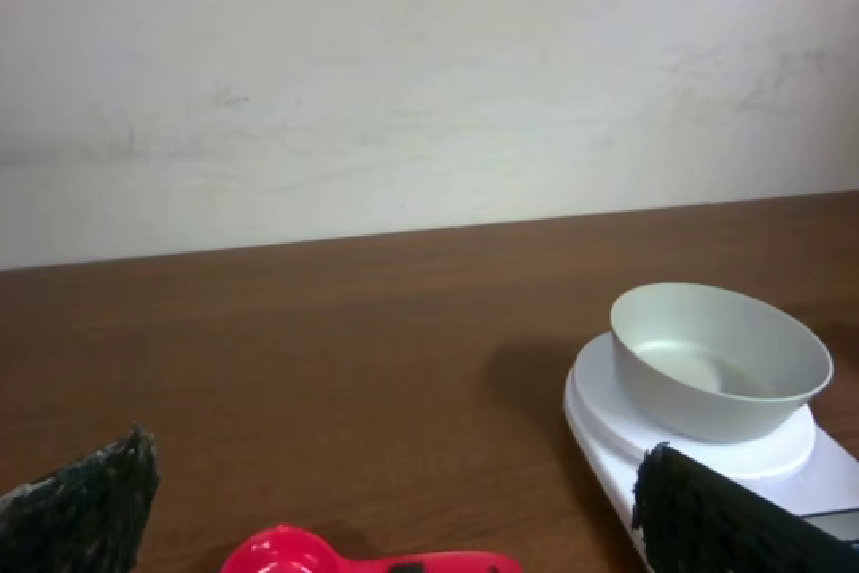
<question>How much should the hand move in the plane perpendicular to the gripper's axis to point right at the scoop at (293, 546)? Tell me briefly.</question>
<answer>Shift it 2.2 inches to the left and 6.4 inches down.</answer>
<question>Is the white scale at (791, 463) leftward or rightward of the gripper? Tell me briefly.</question>
<answer>right</answer>
<question>Is the bowl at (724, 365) at a distance of less than 6 inches from the tips of the gripper fingers? Write 1 for yes and 0 for no.</question>
<answer>0</answer>
